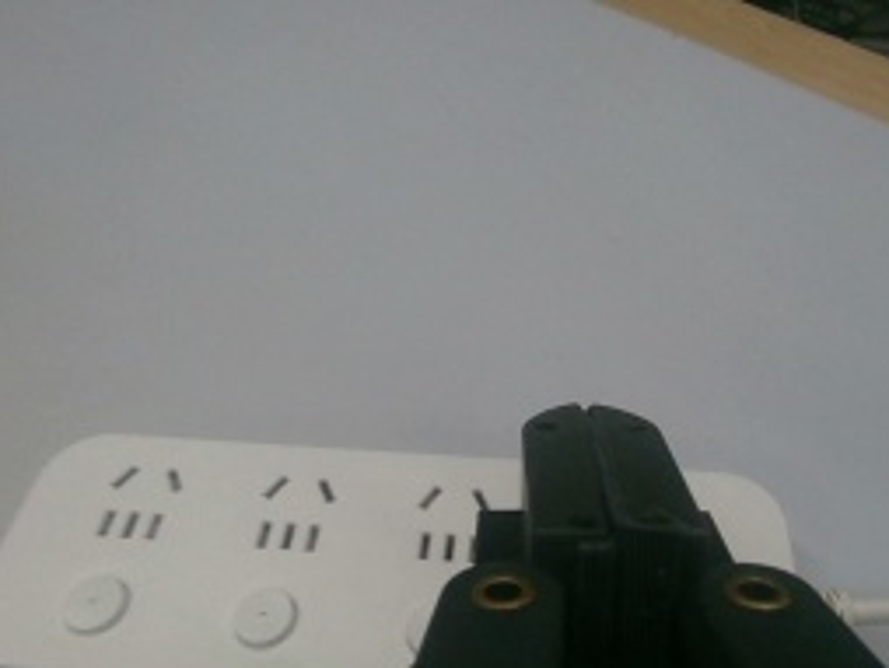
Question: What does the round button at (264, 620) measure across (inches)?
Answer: 0.6 in

